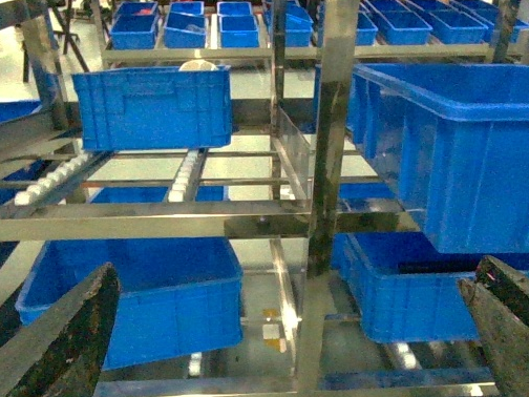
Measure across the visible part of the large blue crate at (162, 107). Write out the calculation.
Physical span ≈ 30.6 cm
Opposite edges: (80, 110), (231, 106)
Apparent span = sqrt((231 - 80)^2 + (110 - 106)^2) = 151 px
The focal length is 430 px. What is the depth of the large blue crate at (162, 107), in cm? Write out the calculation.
Distance = focal length * physical span / apparent span = 430 * 30.6 / 151 = 87.1 cm
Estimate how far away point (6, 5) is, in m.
1.00
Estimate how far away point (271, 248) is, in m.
1.38
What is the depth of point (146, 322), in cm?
81.8
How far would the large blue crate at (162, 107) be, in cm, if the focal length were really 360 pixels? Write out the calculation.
Distance = focal length * physical span / apparent span = 360 * 30.6 / 151 = 73.0 cm
